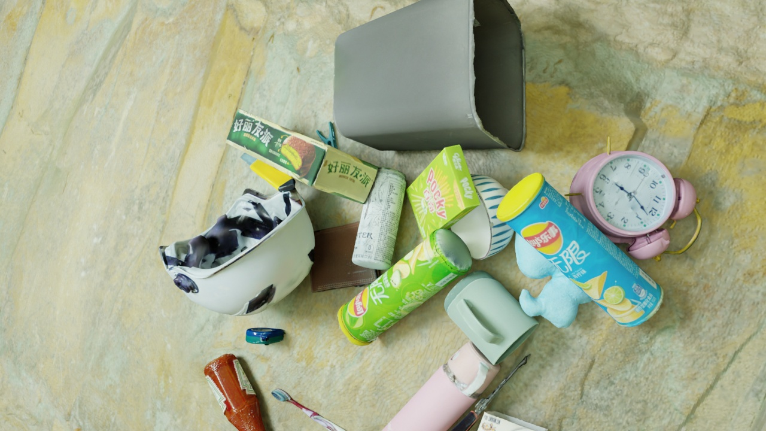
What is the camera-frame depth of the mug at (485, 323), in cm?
72.7
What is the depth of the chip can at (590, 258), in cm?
65.7
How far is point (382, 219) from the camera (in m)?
0.79
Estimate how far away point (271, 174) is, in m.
0.90
